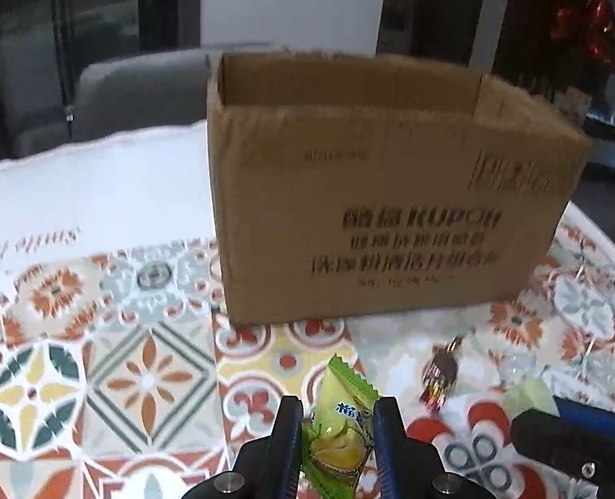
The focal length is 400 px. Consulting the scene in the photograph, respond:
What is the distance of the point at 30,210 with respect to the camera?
386 millimetres

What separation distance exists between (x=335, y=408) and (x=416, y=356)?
0.155 meters

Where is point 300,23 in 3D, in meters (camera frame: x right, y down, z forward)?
(-0.035, -0.752, 1.159)

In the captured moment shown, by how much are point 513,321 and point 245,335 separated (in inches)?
8.08

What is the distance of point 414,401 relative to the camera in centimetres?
22.3

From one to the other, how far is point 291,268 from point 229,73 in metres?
0.164

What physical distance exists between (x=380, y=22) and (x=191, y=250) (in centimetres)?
122.6

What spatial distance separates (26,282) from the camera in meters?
0.292

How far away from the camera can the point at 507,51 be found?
2.048 m

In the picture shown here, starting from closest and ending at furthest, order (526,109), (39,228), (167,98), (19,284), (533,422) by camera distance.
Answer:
(533,422)
(526,109)
(19,284)
(39,228)
(167,98)

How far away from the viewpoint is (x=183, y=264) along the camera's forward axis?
1.033 feet

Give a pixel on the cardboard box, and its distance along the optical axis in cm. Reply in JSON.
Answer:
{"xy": [381, 194], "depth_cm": 20.5}

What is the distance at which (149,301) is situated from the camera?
0.280 meters

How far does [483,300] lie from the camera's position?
11.32 inches

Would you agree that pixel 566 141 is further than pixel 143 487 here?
Yes

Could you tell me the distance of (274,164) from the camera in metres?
0.185

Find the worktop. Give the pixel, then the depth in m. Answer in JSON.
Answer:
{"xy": [40, 380], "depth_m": 0.218}

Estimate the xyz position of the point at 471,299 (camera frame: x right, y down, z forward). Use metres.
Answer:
(0.125, 0.036, 0.283)

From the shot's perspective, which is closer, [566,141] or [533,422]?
[533,422]
